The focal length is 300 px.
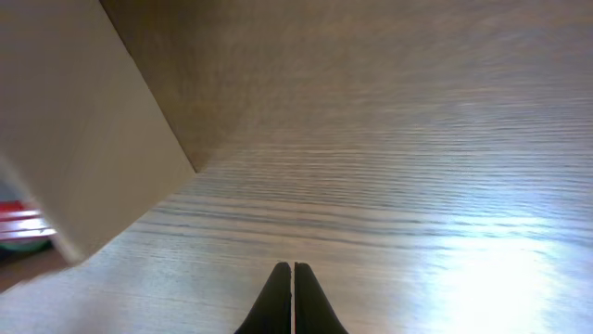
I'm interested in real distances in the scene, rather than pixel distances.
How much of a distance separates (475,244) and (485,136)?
2.83 inches

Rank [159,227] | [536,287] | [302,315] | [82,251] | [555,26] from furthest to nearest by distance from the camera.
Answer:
[159,227] → [536,287] → [555,26] → [82,251] → [302,315]

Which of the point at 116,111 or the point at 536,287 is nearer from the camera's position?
the point at 116,111

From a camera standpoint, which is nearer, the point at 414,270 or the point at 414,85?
the point at 414,85

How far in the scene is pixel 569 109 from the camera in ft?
0.520

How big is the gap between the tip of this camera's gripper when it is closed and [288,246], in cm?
12.9

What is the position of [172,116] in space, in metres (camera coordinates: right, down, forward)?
(-0.082, -0.033, 0.203)

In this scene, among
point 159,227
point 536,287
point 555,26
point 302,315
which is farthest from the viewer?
point 159,227

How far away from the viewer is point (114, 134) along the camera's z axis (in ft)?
0.517

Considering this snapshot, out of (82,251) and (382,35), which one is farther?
(382,35)

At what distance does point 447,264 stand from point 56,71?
9.84 inches

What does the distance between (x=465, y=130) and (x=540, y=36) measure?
0.056 metres

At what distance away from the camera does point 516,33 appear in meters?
0.152

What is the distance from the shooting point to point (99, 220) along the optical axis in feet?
0.447

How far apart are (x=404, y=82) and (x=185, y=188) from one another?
6.48 inches

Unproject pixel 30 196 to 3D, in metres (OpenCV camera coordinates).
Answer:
(-0.101, 0.012, 0.114)

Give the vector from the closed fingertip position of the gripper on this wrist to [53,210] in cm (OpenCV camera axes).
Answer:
(-9.6, -1.7, 2.5)

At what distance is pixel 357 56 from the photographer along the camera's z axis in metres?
0.169

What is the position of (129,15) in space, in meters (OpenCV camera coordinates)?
(-0.102, -0.094, 0.186)

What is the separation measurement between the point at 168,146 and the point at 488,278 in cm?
23.1

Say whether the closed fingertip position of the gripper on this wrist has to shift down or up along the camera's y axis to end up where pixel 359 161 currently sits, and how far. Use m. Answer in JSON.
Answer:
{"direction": "up", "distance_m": 0.037}

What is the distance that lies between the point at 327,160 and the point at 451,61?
0.292 feet

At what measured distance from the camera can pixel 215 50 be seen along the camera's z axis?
0.183m

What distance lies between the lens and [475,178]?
180mm

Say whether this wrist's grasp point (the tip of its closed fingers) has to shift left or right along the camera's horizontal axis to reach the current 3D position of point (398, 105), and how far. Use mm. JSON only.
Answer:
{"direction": "right", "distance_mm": 61}

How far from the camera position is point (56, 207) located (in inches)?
4.76

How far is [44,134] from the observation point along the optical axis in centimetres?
12.5
